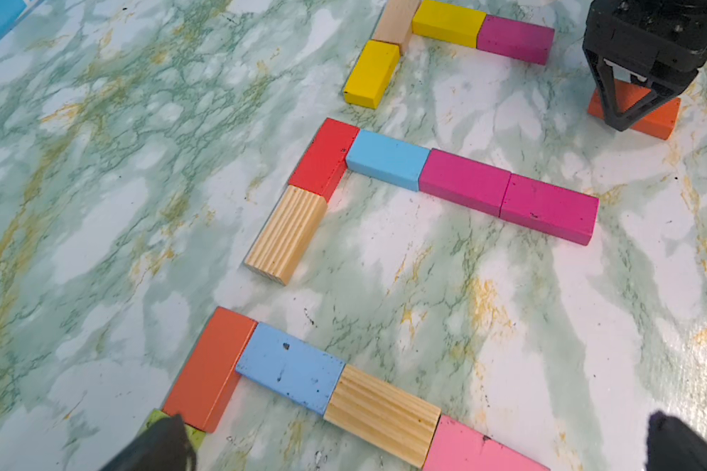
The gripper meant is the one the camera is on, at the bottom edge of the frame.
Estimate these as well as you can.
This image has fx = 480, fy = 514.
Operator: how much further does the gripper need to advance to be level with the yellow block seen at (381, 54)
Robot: It's 34.1 centimetres.
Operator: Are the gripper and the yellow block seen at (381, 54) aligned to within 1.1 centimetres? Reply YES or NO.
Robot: NO
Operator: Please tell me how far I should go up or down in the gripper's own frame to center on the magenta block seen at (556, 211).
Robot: The up/down move of the end effector in its own frame that lines it up with the magenta block seen at (556, 211) is 7.7 centimetres down.
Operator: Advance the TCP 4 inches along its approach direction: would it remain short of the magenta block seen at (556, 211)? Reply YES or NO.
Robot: YES
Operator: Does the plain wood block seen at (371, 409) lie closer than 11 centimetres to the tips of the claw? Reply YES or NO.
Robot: NO
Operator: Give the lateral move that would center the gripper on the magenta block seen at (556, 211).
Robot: Roughly 10.0 centimetres to the right.
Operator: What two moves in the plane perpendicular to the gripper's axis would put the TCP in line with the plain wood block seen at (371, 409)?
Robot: It's 1.9 centimetres to the left and 14.2 centimetres down in the gripper's frame.
